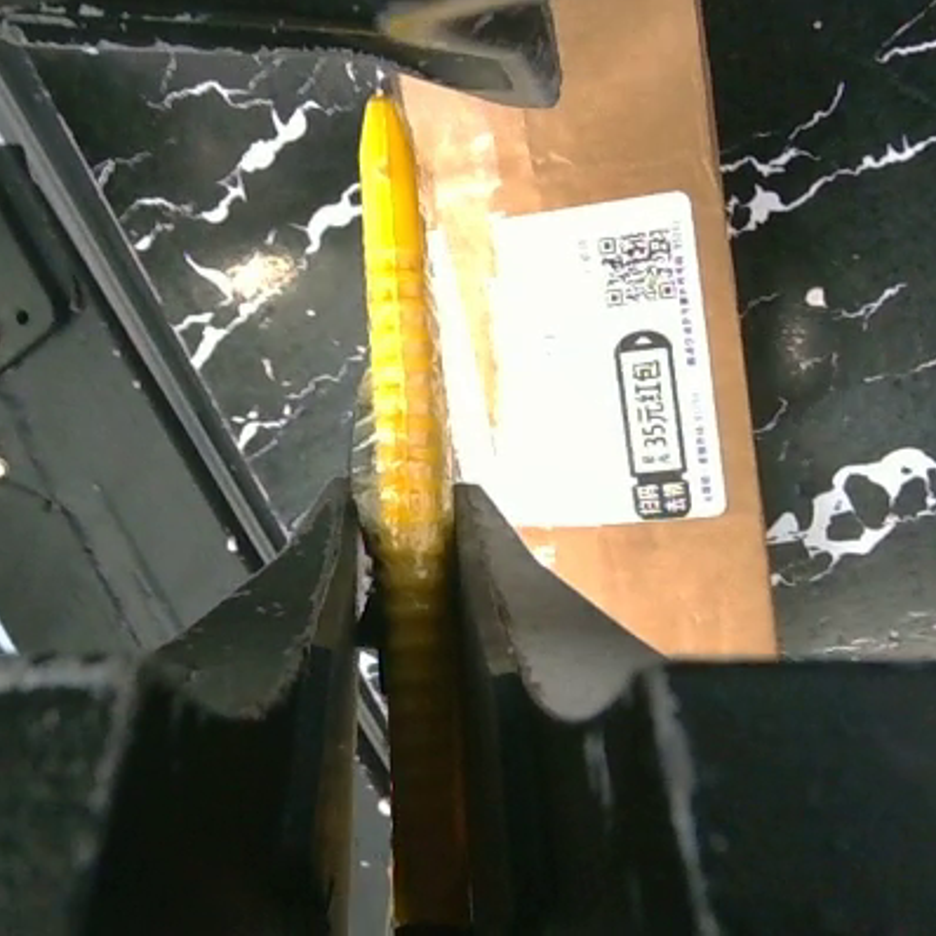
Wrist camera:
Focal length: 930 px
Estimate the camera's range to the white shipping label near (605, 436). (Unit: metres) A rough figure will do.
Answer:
0.22
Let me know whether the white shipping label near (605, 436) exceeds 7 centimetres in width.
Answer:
No.
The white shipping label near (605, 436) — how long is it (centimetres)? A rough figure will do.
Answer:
8
